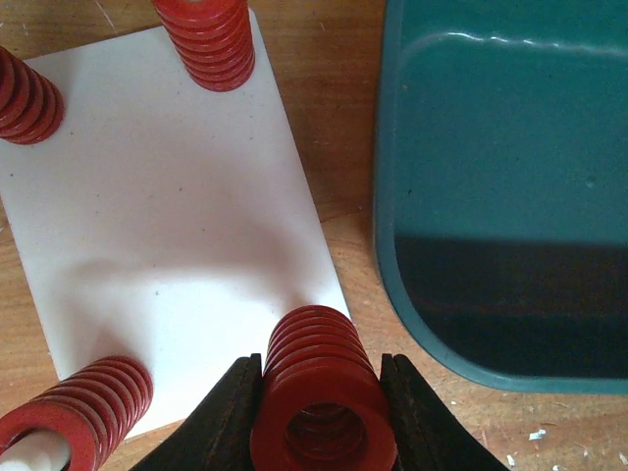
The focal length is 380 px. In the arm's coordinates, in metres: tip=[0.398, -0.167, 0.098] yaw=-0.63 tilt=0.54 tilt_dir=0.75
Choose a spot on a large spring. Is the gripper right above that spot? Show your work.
Large spring: pixel (31, 102)
Going straight down, the gripper lands at: (323, 374)
Offset right in the image ~ -0.101 m
Offset up in the image ~ 0.087 m
Image right, in the arm's axes = (cos(yaw), sin(yaw)) = (cos(-0.63), sin(-0.63)) = (0.808, -0.589)
Image up, in the arm's axes = (-sin(yaw), cos(yaw)) = (0.589, 0.808)
Move = offset right * image right + offset up * image up = -0.101 * (0.808, -0.589) + 0.087 * (0.589, 0.808) = (-0.030, 0.130) m
Goal = tip + move = (0.398, -0.167) + (-0.030, 0.130) = (0.368, -0.037) m
Length of the move = sqrt((-0.030)**2 + 0.130**2) = 0.133 m
Lined up (within 0.02 m)? 0.133 >= 0.02, so no
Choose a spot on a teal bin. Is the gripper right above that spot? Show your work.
Teal bin: pixel (500, 213)
Going straight down, the gripper lands at: (323, 374)
Offset right in the image ~ 0.094 m
Offset up in the image ~ 0.054 m
Image right, in the arm's axes = (cos(yaw), sin(yaw)) = (cos(-0.63), sin(-0.63)) = (0.808, -0.589)
Image up, in the arm's axes = (-sin(yaw), cos(yaw)) = (0.589, 0.808)
Move = offset right * image right + offset up * image up = 0.094 * (0.808, -0.589) + 0.054 * (0.589, 0.808) = (0.108, -0.012) m
Goal = tip + move = (0.398, -0.167) + (0.108, -0.012) = (0.506, -0.179) m
Length of the move = sqrt(0.108**2 + (-0.012)**2) = 0.109 m
Lined up (within 0.02 m)? 0.109 >= 0.02, so no
